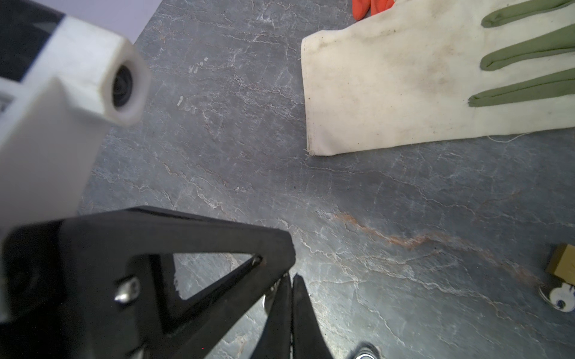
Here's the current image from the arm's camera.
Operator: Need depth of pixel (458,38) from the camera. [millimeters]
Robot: 191 mm
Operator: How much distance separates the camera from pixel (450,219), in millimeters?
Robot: 180 mm
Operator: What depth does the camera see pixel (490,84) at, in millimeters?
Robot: 181 mm
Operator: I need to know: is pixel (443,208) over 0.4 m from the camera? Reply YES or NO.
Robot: NO
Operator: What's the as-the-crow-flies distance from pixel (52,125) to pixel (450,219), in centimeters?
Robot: 25.4 cm
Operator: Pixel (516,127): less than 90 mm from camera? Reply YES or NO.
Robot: NO
